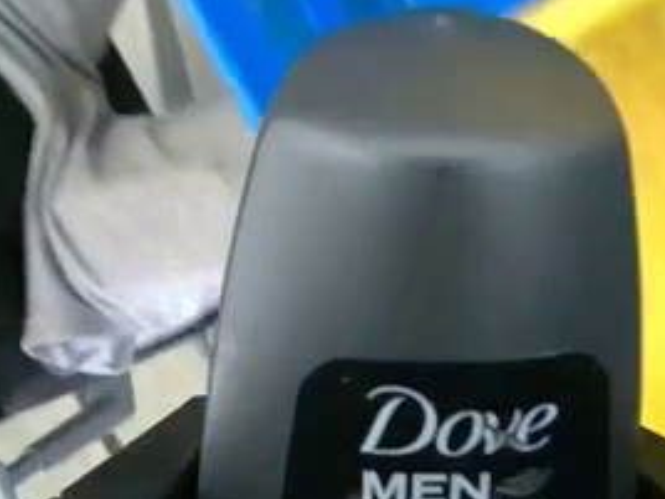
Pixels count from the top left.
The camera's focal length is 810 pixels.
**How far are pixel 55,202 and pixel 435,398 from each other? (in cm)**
58.9 centimeters

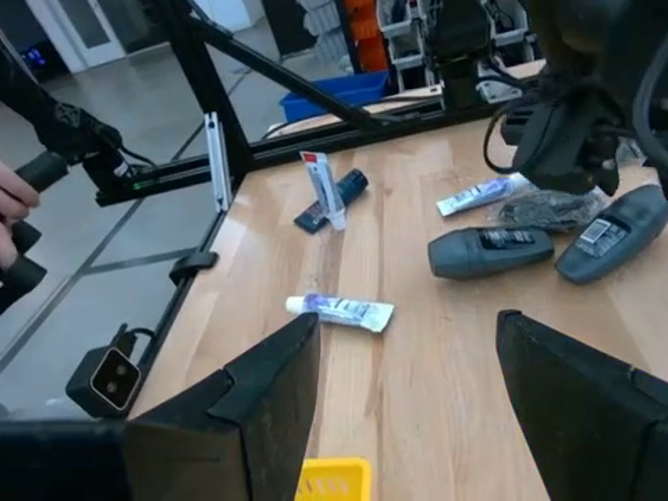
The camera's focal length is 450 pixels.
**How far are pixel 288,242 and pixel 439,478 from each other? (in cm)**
33.2 centimeters

